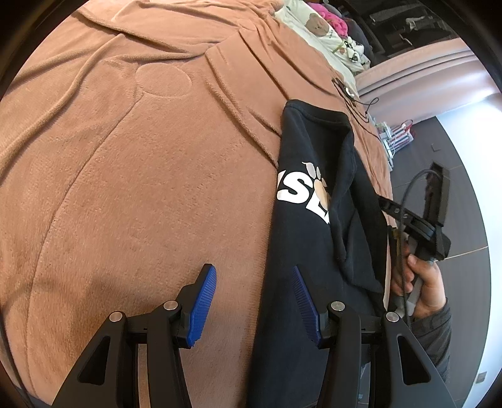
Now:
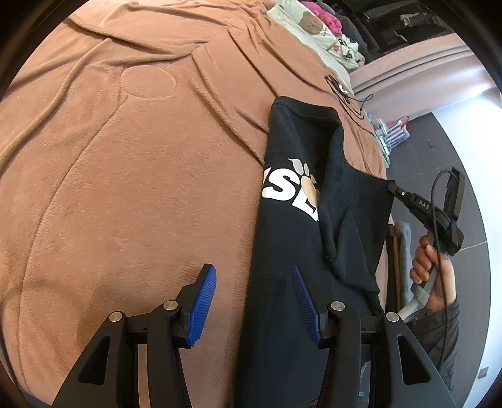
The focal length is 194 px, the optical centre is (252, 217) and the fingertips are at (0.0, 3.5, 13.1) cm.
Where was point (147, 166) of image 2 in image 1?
[165, 165]
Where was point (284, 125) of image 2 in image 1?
[297, 128]
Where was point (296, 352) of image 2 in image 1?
[306, 351]
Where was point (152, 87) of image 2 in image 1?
[168, 85]
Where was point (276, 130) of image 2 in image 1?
[289, 133]
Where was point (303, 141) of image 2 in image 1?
[314, 144]
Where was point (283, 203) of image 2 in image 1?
[297, 205]
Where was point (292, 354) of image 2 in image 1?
[303, 354]
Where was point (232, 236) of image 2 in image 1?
[248, 237]
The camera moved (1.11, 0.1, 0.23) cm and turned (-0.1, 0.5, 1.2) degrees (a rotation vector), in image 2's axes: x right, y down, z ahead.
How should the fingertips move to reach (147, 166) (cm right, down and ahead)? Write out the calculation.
In image 1: (165, 165)
Lens distortion: too large to triangulate
Depth by eye: about 11.3 cm
Right of the camera: about -7.0 cm
Down from the camera: about -3.4 cm
Offset = (right, down, depth) - fingertips = (-7.0, -3.4, 11.3) - (0.0, 3.5, 13.1) = (-7.0, -6.9, -1.8) cm
Between the fingers? no
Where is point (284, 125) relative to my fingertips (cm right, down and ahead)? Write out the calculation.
In image 1: (297, 128)
Lens distortion: small
Without the rotation = (297, 128) rotated by (0.1, -0.5, -1.2) degrees = (293, 127)
Parallax in x = 293 - 284 = 9 px, too small to triangulate
Depth by eye: about 19.7 cm
Right of the camera: about 3.6 cm
Down from the camera: about -10.3 cm
Offset = (right, down, depth) - fingertips = (3.6, -10.3, 19.7) - (0.0, 3.5, 13.1) = (3.6, -13.8, 6.6) cm
Between the fingers? no
